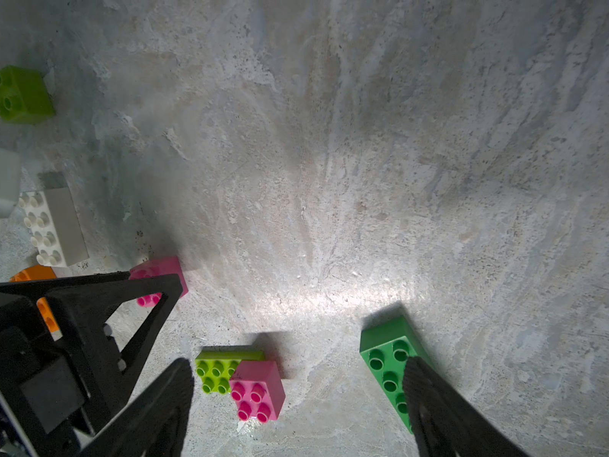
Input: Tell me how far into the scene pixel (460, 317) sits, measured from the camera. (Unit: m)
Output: Around 0.164m.
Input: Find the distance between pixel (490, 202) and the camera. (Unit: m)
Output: Around 0.145m.
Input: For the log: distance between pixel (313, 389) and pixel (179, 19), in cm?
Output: Around 26.3cm.
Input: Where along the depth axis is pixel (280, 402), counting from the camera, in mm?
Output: Around 192mm.
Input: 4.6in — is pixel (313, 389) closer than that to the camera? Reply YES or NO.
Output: NO.
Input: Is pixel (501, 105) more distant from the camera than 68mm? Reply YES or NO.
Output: YES.
